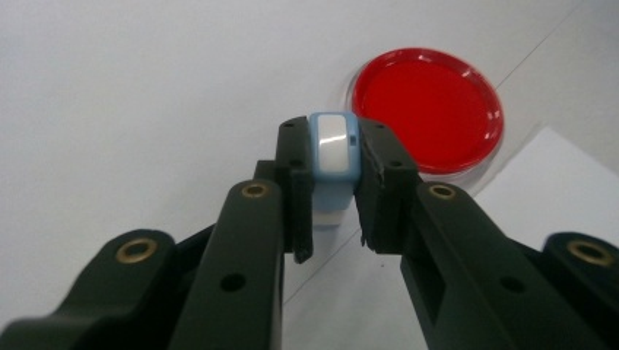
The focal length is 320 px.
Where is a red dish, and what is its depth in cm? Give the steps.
Location: (422, 92)
Opposite edges: (377, 57), (487, 155)
Span in the image = √((487 − 377)² + (155 − 57)²) = 147 px
Real span ≈ 7.4 cm
Distance = focal length × real span ÷ span in the image = 320 × 7.4 ÷ 147 = 16.1 cm
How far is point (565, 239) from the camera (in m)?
0.064
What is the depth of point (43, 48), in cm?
18.5
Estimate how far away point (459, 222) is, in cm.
6.8
